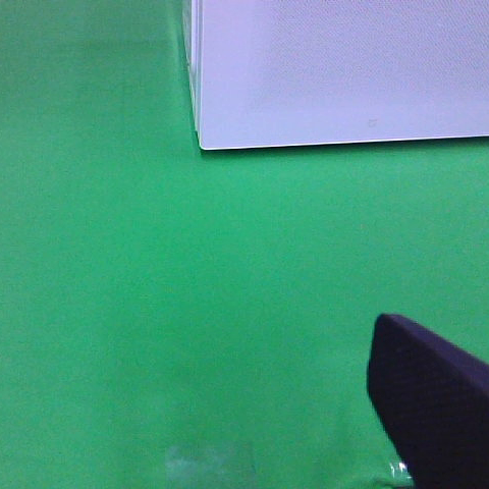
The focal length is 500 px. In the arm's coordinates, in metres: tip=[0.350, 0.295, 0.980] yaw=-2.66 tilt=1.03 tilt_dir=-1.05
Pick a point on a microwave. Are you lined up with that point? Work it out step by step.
Microwave: at (346, 71)
Going straight down, the gripper lands: below the picture
Error right in the picture ≈ 0.161 m
Error up in the picture ≈ 0.367 m
Picture right, in the arm's axes = (cos(yaw), sin(yaw)) = (cos(-2.66), sin(-2.66)) = (-0.886, -0.463)
Picture up, in the arm's axes = (-sin(yaw), cos(yaw)) = (0.463, -0.886)
Move = error right × picture right + error up × picture up = 0.161 × (-0.886, -0.463) + 0.367 × (0.463, -0.886) = (0.027, -0.400) m
Goal = tip + move = (0.350, 0.295) + (0.027, -0.400) = (0.377, -0.105) m
Length of the move = √(0.027² + (-0.400)²) = 0.401 m
Lined up (within 0.02 m)? 0.401 ≥ 0.02, so no
